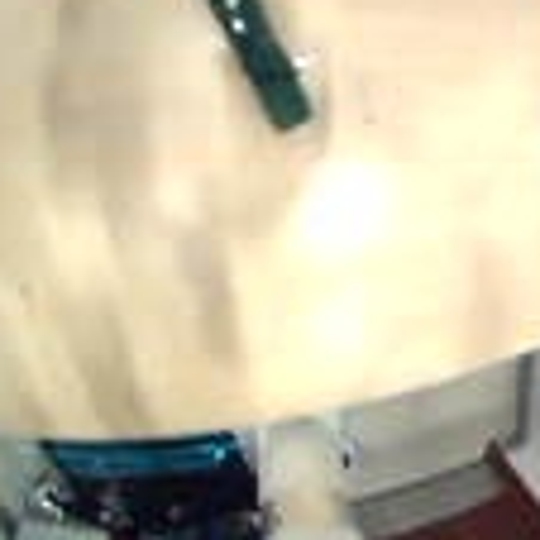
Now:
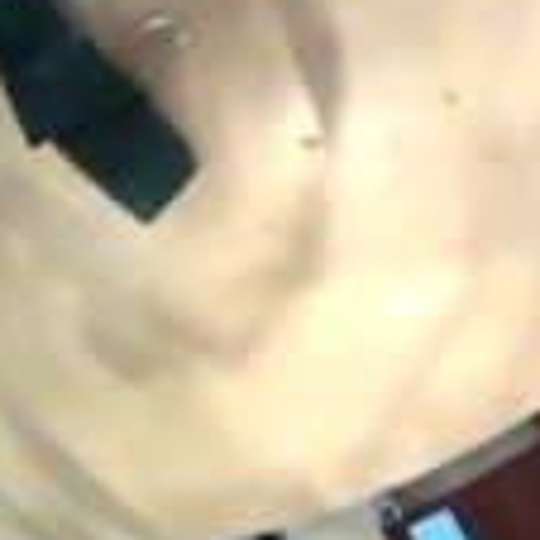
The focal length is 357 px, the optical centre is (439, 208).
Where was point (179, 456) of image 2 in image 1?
[221, 315]
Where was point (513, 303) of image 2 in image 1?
[472, 257]
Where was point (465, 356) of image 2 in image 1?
[435, 287]
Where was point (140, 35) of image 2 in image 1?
[303, 48]
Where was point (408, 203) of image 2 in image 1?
[417, 169]
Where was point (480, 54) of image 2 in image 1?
[467, 98]
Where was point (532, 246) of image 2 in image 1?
[488, 219]
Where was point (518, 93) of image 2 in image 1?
[487, 122]
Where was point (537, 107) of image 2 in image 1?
[498, 132]
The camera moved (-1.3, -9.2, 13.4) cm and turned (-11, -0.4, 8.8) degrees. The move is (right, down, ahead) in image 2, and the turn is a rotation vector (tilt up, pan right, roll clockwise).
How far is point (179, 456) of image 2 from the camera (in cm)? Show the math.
In image 1: (221, 315)
Lens distortion: too large to triangulate
Depth ≈ 16.9 cm
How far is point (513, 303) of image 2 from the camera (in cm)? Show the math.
In image 1: (472, 257)
Lens distortion: small
Corrected for the turn = (472, 257) rotated by (11, 0.4, -8.8) degrees = (476, 183)
Parallax in y = 183 − 303 = -120 px
Pixels from centre = 183 − 208 = -25 px
Depth = (focal length × move down − pixels from centre × move ahead) ÷ parallax = (357 × (-9.2) − (-25) × 13.4) ÷ (-120) = (-3284.4 − (-335)) ÷ (-120) = -2949.4 ÷ (-120) = 24.6 cm
